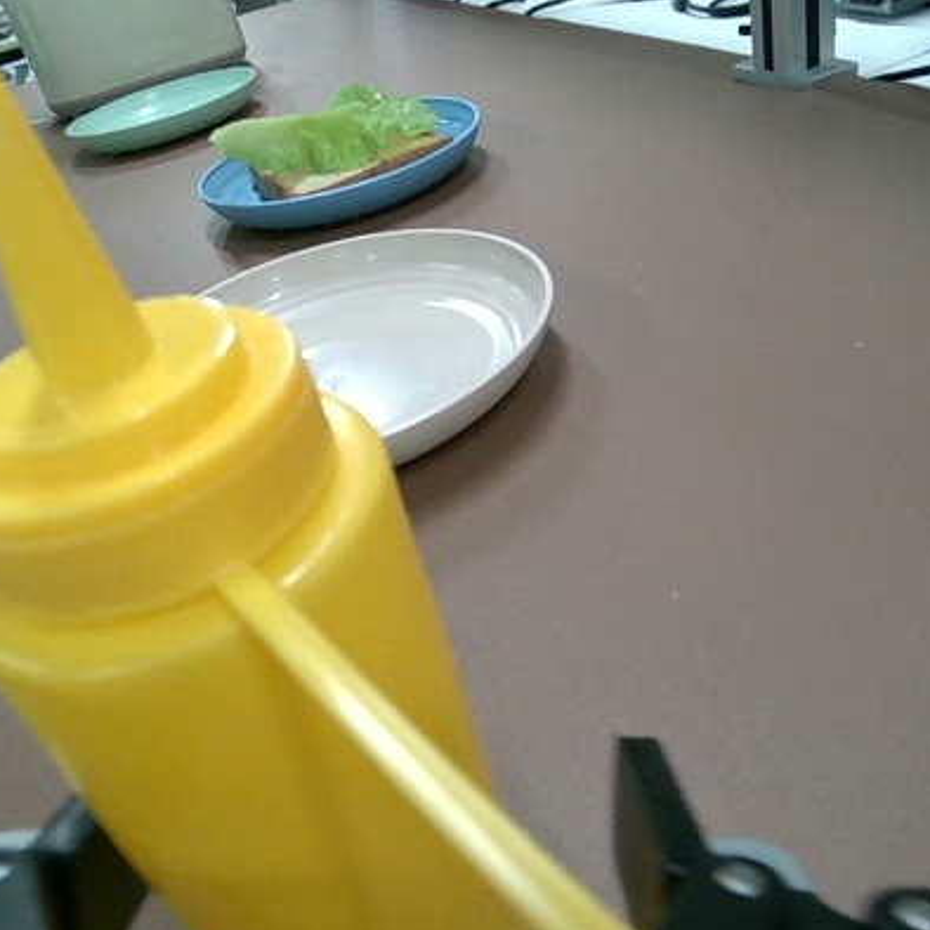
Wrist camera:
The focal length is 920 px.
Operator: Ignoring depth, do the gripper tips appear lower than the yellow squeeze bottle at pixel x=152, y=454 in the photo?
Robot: Yes.
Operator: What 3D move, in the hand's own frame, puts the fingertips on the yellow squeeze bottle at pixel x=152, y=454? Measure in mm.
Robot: That's 17 millimeters left, 67 millimeters up and 76 millimeters back.
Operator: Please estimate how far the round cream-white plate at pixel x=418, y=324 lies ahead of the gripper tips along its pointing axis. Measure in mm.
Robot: 265 millimeters ahead.
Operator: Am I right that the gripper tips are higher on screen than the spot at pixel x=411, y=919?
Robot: Yes.
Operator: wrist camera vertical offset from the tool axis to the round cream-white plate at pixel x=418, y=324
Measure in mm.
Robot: You need 81 millimeters up.
